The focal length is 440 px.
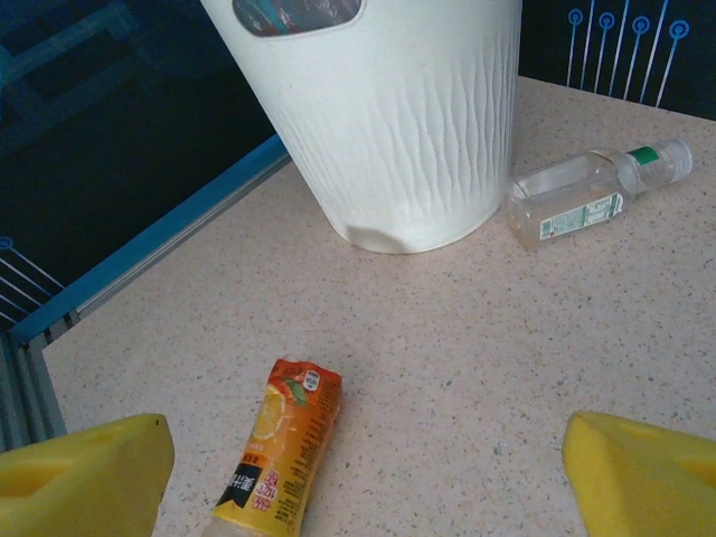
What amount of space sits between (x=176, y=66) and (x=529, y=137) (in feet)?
1.508

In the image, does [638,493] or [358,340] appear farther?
[358,340]

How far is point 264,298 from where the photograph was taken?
18.87 inches

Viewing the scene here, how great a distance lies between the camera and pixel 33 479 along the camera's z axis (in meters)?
0.071

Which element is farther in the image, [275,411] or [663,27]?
[663,27]

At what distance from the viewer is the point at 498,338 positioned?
1.232ft

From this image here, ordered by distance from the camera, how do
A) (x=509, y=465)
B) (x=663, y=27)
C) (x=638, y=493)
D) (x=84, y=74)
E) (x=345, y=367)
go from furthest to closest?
(x=84, y=74)
(x=663, y=27)
(x=345, y=367)
(x=509, y=465)
(x=638, y=493)

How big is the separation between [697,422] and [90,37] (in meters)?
0.688

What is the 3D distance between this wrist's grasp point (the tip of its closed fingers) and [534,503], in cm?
26.3

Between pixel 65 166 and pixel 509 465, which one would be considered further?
pixel 65 166

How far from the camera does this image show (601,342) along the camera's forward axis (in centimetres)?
34.9

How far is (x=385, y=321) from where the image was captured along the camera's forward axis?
16.45 inches

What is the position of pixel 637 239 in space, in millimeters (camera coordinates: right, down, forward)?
(253, -30, 397)

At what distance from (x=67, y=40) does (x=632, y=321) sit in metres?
0.641

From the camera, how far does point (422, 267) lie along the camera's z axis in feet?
1.460

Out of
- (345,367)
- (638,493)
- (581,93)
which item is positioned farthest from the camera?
(581,93)

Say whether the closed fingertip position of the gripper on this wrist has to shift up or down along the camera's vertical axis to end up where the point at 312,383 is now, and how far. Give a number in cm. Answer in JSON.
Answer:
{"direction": "down", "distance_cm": 4.9}

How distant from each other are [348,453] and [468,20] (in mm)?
327

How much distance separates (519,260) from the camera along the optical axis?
41.8 centimetres

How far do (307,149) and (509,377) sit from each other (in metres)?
0.257

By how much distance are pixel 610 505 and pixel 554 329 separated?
1.024ft

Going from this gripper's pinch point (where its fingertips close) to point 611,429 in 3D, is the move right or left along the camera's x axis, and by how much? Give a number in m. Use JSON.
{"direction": "right", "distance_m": 0.045}

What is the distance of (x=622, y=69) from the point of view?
498 mm

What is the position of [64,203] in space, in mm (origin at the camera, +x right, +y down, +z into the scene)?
(-383, -91, 562)

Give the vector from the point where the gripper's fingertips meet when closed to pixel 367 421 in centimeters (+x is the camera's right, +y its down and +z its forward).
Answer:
(0.5, 8.8, 26.9)

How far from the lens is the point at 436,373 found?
14.62 inches

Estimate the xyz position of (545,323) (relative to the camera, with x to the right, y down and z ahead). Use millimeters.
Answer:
(158, 43, 372)
